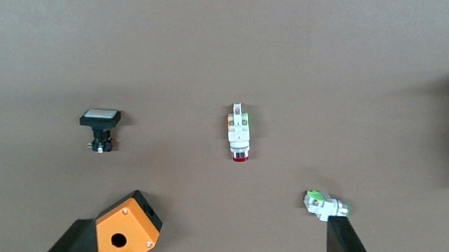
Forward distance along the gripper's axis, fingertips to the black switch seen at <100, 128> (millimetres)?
About 390 mm.
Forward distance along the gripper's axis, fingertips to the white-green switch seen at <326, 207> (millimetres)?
About 391 mm.
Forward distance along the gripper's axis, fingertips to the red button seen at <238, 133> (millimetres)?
About 385 mm.
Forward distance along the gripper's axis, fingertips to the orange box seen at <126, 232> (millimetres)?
About 362 mm.
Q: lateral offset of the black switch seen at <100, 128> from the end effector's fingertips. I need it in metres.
About 0.188 m left, I think.
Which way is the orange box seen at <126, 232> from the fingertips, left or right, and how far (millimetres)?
Looks like 148 mm left.
